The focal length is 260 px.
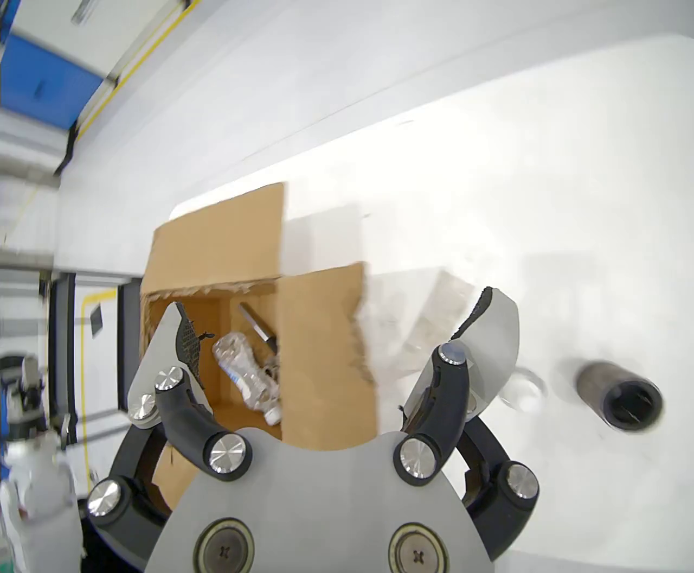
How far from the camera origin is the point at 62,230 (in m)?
3.27

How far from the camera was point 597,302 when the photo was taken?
0.843 ft

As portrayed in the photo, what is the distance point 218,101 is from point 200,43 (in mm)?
652

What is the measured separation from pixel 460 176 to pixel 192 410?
38.7cm

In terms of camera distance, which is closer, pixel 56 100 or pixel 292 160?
pixel 292 160

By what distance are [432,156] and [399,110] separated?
88.0cm

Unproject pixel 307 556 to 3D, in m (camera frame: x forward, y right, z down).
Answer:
(0.046, -0.003, 0.051)

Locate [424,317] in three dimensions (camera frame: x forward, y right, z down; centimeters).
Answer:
(35.5, 13.3, 4.9)

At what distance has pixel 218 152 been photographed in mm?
1672

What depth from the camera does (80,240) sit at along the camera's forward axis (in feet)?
9.45

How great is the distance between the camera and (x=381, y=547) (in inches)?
1.84

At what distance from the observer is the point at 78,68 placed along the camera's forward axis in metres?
2.44

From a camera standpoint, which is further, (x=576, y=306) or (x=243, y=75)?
(x=243, y=75)

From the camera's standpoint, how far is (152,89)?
2.21 m

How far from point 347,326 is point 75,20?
11.896ft

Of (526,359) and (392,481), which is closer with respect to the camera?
(392,481)

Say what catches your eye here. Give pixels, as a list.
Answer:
- dark cylinder (618, 387)

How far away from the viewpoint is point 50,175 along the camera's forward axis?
11.598 feet
